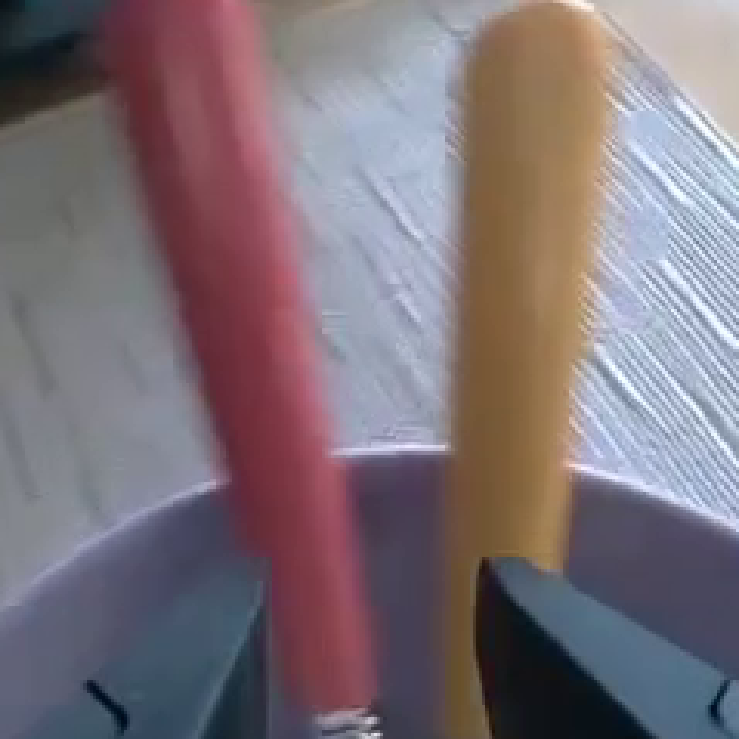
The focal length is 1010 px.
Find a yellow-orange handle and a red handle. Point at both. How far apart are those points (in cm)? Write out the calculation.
Yellow-orange handle: pixel (536, 122), depth ≈ 11.0 cm
Red handle: pixel (187, 63), depth ≈ 11.7 cm
Offset in the image plane ≈ 4.0 cm
Depth offset = 11.7 − 11.0 = 0.7 cm
Total distance = √(offset in the image plane² + depth offset²) = √(4.0² + 0.7²) = 4.1 cm
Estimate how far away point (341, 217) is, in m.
0.271
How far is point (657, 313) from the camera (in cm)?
24.5
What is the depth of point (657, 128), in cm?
27.9
